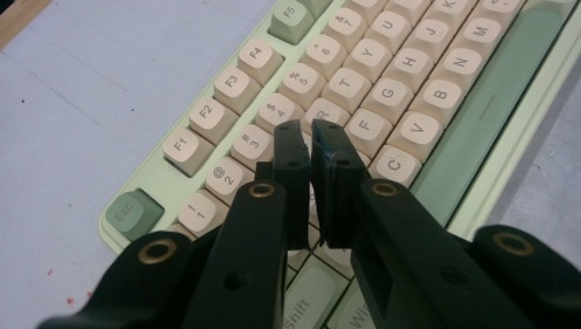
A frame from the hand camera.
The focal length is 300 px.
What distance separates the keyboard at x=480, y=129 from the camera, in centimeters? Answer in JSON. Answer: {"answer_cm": 11.8}
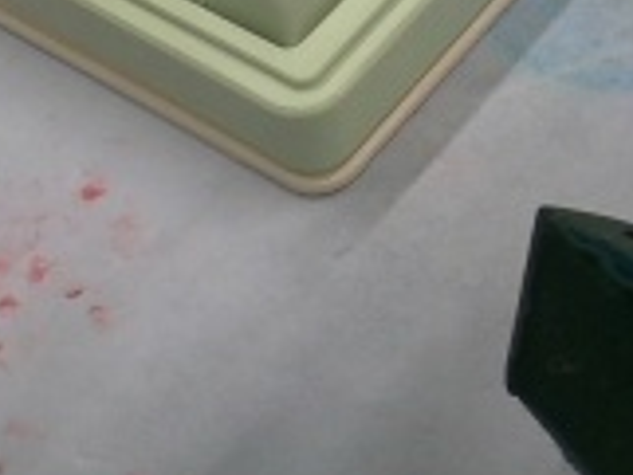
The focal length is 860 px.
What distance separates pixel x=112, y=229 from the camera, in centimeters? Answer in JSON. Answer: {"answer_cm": 14.9}
